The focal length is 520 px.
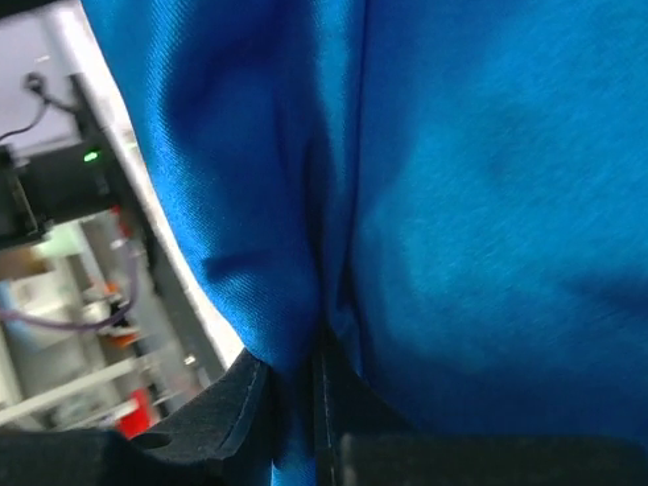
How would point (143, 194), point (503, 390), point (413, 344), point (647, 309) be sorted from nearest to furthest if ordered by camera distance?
point (647, 309) < point (503, 390) < point (413, 344) < point (143, 194)

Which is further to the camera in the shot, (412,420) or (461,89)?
(412,420)

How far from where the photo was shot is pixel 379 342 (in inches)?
5.06

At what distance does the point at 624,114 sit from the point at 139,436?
0.253 feet

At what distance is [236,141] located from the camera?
10.4cm

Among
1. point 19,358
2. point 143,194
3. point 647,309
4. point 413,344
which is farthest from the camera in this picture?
point 19,358

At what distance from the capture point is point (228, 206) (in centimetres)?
10.4

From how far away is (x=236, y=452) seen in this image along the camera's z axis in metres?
0.065

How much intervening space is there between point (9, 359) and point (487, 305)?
2.266m

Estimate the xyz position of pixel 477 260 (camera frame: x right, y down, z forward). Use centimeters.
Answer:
(2.7, 0.3, 9.2)

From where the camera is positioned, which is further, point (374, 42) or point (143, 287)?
point (143, 287)

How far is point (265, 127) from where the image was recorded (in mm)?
108

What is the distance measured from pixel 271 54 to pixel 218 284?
48mm

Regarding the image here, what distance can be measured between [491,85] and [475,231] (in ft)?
0.081

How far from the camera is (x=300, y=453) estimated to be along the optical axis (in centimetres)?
11.9

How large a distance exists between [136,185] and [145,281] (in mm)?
147

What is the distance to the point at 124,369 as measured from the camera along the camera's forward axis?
1929mm

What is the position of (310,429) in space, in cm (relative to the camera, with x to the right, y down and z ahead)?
(-0.3, 4.4, 12.1)

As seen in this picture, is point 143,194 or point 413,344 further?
point 143,194

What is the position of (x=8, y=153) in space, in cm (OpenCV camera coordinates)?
(-25.3, -7.1, 41.3)

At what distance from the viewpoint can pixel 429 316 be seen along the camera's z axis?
0.108m

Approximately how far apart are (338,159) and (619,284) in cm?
6.0

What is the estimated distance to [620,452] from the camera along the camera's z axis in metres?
0.032
